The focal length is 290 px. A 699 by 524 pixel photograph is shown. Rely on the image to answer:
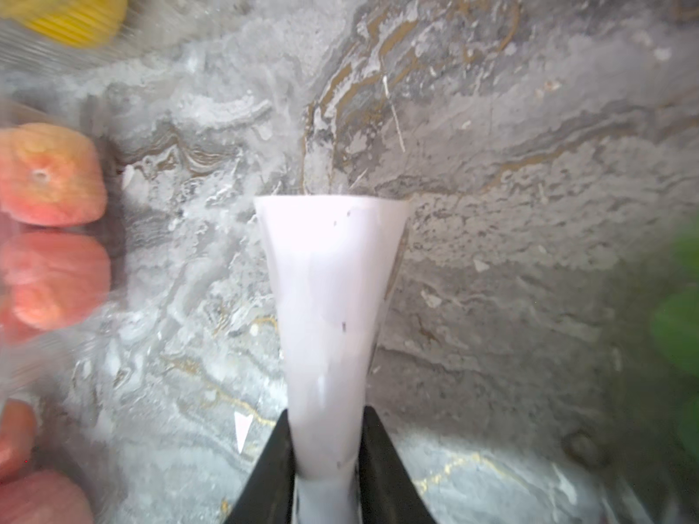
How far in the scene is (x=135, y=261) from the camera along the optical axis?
0.148 meters

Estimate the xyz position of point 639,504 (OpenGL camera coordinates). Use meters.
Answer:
(0.086, -0.068, -0.095)

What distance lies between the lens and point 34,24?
11.3 cm

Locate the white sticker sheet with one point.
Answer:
(332,295)

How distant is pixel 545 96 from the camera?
0.094m

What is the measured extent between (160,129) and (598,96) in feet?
0.568

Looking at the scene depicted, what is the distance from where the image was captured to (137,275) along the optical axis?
149 millimetres

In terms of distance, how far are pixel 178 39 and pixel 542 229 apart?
0.169 metres

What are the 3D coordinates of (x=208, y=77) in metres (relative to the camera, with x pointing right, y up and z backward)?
(-0.064, 0.078, -0.128)

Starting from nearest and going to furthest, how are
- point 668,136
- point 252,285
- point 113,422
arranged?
point 668,136 < point 252,285 < point 113,422

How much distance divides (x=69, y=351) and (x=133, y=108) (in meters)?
0.143

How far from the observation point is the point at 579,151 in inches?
3.67

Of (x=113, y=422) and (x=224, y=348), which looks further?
(x=113, y=422)

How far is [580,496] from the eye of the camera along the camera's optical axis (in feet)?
0.329

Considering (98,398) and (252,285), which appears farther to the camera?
(98,398)

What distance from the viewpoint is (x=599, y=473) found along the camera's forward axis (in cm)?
9.8

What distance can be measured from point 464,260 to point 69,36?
0.192m

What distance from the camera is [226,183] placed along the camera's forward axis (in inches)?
5.09
